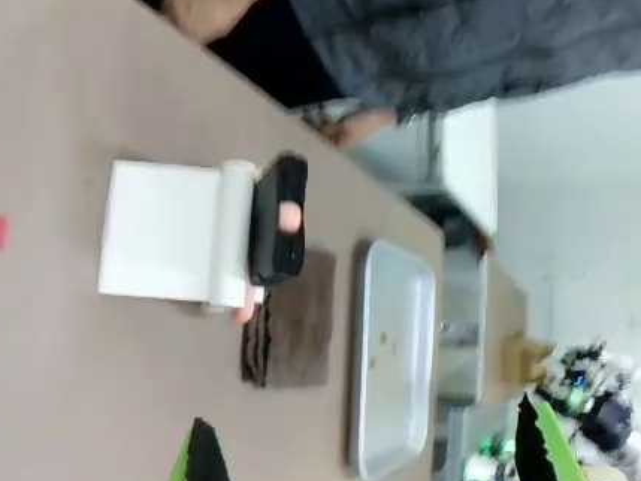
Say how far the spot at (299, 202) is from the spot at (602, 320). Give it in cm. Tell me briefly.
The distance is about 383 centimeters.
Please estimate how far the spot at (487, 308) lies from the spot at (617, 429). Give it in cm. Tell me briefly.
approx 137 centimeters
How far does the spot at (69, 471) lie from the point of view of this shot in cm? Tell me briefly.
34 centimeters or so.
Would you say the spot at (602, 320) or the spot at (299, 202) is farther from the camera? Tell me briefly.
It's the spot at (602, 320).
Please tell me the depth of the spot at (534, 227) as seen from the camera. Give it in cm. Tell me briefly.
Maybe 391 centimeters.
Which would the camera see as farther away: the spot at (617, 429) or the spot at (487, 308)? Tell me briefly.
the spot at (487, 308)
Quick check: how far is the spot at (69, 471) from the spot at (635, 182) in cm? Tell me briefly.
My estimate is 401 centimeters.
